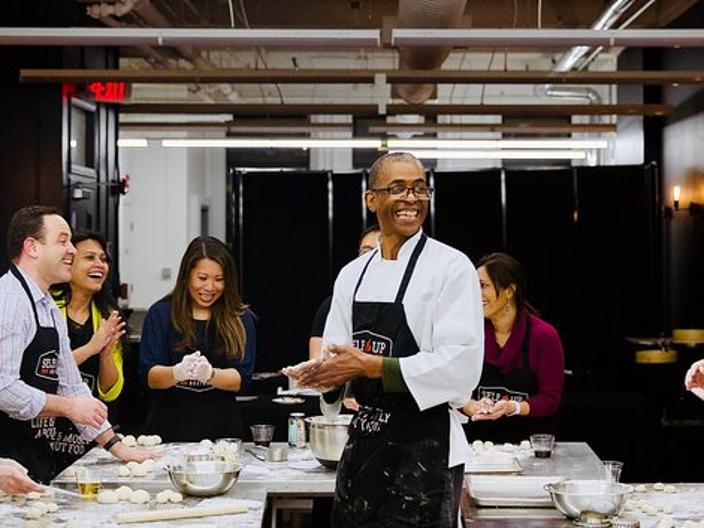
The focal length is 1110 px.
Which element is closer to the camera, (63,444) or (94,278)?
(63,444)

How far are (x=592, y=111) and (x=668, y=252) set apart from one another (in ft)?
7.29

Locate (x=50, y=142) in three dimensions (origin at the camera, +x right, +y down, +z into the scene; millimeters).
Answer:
(-2461, -987, 9145)

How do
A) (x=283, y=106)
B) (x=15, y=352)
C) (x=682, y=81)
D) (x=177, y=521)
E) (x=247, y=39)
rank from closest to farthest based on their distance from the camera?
(x=177, y=521) < (x=15, y=352) < (x=247, y=39) < (x=682, y=81) < (x=283, y=106)

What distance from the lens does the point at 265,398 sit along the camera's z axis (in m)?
7.42

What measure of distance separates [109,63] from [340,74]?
2910 millimetres

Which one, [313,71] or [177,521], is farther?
[313,71]

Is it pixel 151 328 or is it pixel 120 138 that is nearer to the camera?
pixel 151 328

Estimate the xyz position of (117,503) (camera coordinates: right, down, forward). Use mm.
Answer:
(-698, 711, 3336)

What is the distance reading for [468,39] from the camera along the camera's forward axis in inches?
250

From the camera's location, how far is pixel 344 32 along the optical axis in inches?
249

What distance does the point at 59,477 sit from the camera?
146 inches

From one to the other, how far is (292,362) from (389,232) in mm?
5642

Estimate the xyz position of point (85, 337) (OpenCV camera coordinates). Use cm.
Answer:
(-118, 32, 496)

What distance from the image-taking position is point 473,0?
11.0 meters

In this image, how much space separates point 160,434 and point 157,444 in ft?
1.03

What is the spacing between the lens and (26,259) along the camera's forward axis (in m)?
4.02

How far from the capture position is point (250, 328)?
4.81 metres

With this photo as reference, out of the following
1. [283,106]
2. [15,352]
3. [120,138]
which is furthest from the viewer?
[120,138]

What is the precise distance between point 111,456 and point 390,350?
151cm

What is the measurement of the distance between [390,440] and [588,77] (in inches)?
219

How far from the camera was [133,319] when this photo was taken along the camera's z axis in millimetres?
14783

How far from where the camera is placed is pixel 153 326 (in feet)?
15.4
